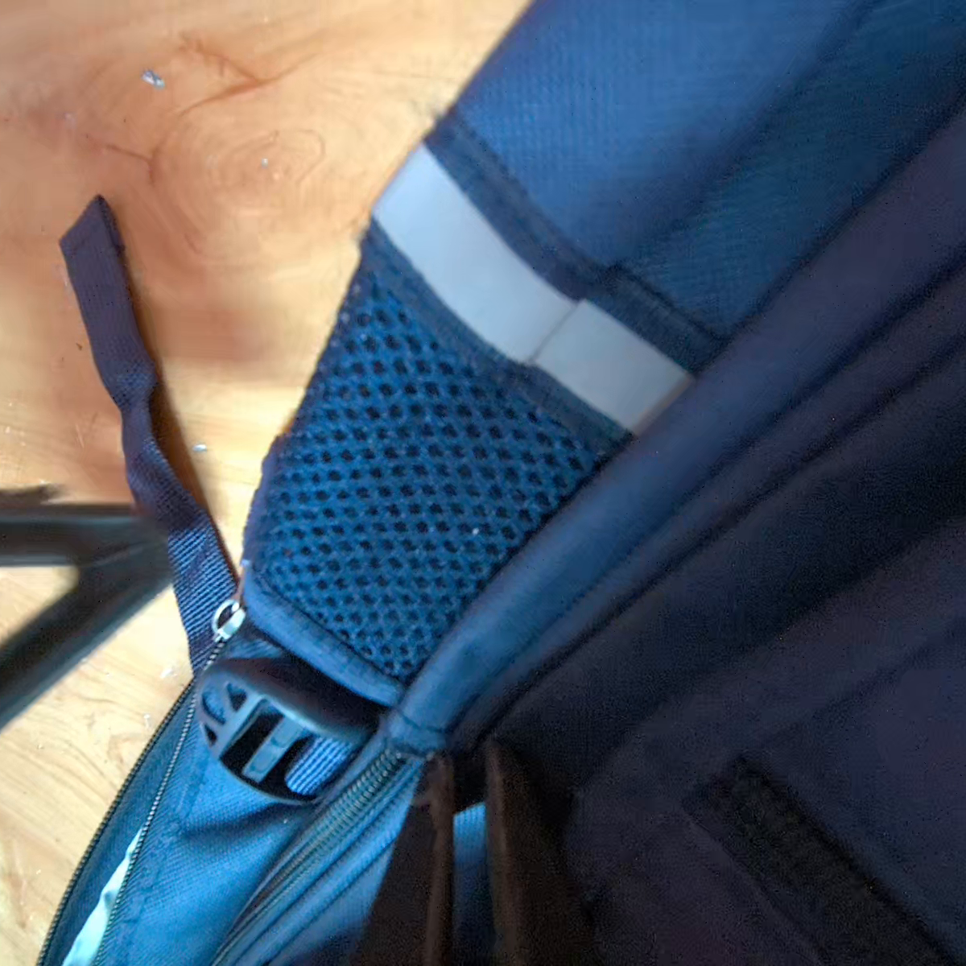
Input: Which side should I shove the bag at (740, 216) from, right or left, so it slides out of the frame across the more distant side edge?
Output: Right
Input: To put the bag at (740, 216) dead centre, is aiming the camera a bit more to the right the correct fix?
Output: Yes
